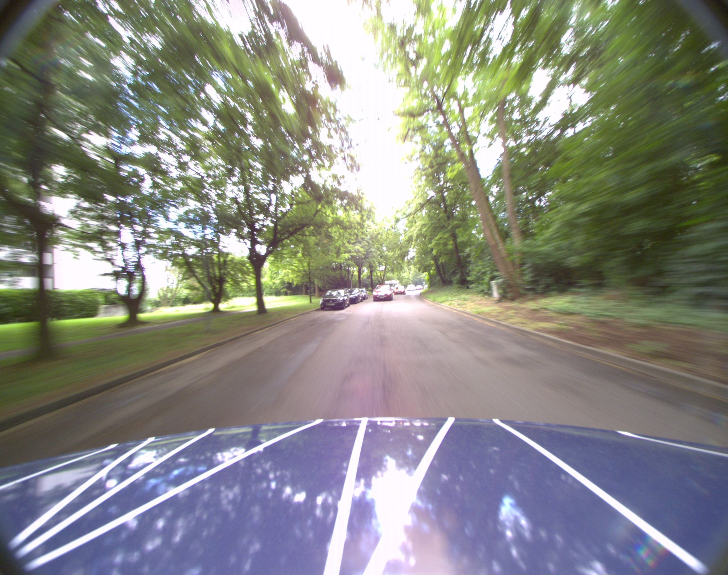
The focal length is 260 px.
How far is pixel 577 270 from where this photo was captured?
376 inches

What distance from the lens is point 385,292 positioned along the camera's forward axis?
1061 inches

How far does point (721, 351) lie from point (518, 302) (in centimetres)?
751

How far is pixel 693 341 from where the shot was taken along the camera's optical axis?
4.41 metres

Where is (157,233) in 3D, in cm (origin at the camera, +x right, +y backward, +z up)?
(-1565, -1922, 425)

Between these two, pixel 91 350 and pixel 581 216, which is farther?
pixel 91 350

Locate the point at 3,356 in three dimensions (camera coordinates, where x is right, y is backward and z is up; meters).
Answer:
(-12.41, -8.76, -2.28)

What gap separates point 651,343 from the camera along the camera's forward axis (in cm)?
485

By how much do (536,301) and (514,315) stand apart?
2.07 m

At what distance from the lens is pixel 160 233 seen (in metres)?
19.3

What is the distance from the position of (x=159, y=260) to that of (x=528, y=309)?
1012 inches

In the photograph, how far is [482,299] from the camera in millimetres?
15938

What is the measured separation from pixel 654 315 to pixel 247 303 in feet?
105

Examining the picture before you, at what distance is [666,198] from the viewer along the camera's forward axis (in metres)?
5.73

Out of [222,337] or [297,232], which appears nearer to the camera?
[222,337]

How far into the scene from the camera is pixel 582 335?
6.05 metres

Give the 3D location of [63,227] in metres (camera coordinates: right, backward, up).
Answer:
(-6.75, -5.70, 1.40)

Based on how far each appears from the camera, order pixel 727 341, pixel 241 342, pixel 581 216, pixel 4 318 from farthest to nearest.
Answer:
pixel 4 318 > pixel 241 342 > pixel 581 216 > pixel 727 341

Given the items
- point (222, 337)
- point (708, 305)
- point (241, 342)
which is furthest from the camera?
point (222, 337)

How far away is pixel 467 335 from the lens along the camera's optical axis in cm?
822

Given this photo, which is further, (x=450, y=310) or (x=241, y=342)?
(x=450, y=310)

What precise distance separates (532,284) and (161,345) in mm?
14574

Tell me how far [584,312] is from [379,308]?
1333cm
